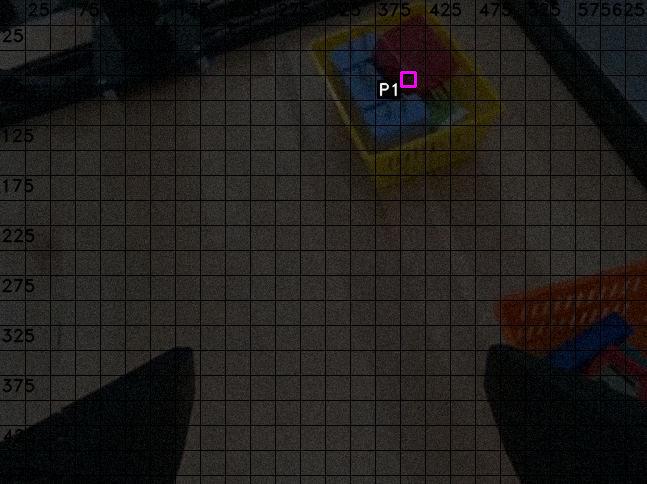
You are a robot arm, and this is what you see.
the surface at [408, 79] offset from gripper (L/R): Right by 8 cm
